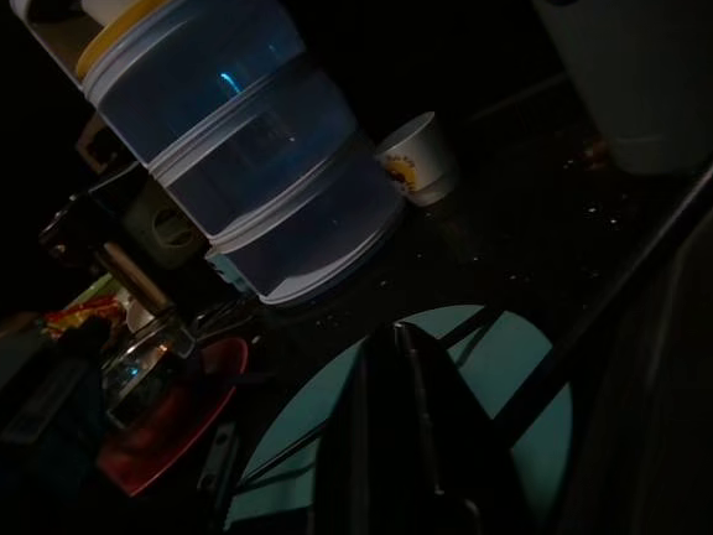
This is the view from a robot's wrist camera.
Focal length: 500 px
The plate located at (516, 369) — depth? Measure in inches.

10.2 in, roughly.

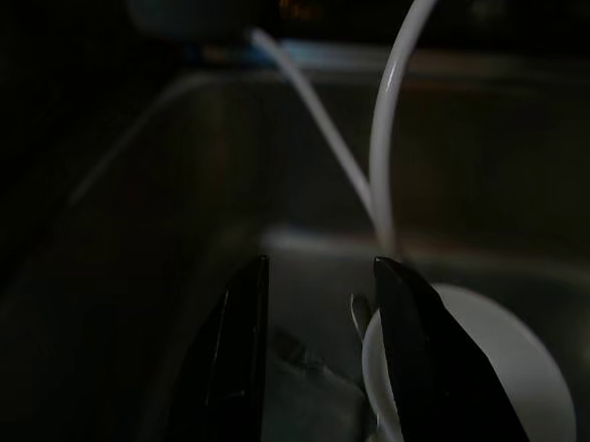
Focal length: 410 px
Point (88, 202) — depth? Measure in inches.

8.7 in, roughly.

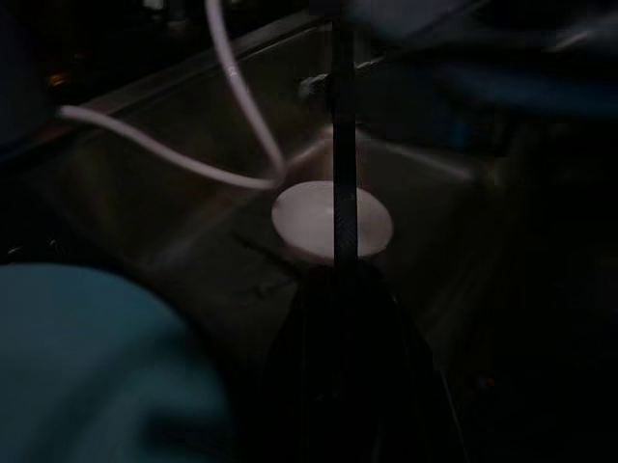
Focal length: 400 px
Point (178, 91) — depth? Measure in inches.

17.0 in, roughly.

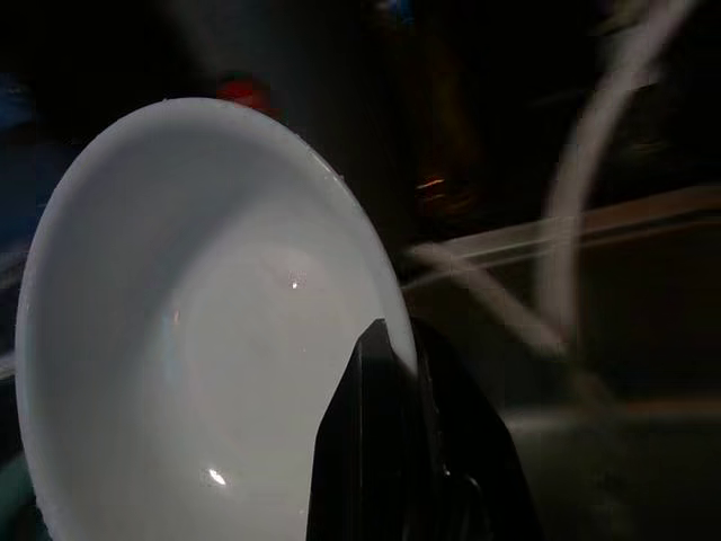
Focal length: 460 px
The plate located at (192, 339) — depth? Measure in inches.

6.0 in, roughly.

